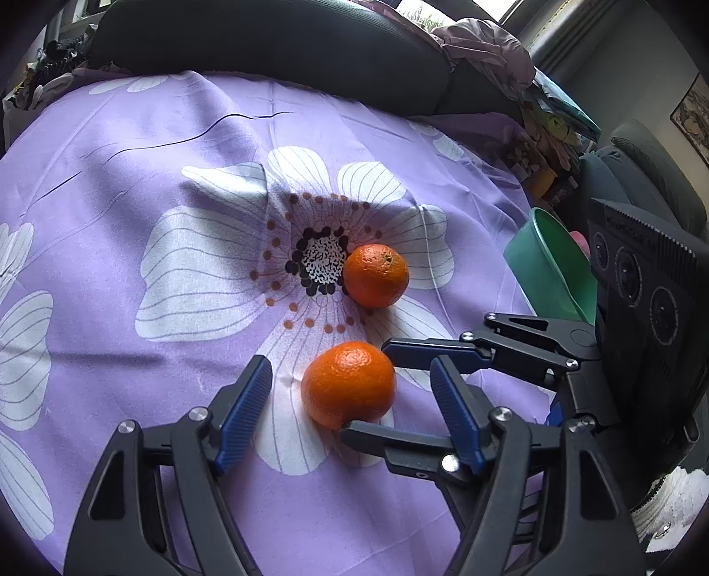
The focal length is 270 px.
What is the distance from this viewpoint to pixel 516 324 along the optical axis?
141 mm

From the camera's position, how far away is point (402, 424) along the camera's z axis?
0.14 m

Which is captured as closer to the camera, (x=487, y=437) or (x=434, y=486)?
(x=487, y=437)

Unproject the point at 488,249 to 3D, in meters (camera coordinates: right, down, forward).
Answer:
(0.129, -0.040, 0.239)

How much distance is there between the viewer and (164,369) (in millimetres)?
86

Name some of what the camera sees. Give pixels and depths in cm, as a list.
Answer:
- purple flowered cloth [132, 186]: 12.2 cm
- green bowl [553, 265]: 19.3 cm

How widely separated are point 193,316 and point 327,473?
9.6 centimetres

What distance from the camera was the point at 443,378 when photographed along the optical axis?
98mm

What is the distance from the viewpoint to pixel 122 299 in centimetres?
9.5

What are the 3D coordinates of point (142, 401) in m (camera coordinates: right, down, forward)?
(-0.085, 0.044, 0.077)

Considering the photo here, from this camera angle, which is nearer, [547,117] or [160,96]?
[160,96]

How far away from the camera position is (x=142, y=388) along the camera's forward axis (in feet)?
0.26

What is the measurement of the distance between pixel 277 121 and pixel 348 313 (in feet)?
0.77

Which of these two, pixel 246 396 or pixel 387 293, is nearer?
pixel 246 396

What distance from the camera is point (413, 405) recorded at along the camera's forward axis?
155 millimetres

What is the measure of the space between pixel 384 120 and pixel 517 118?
0.46 meters

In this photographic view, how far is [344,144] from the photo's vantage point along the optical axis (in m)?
0.27
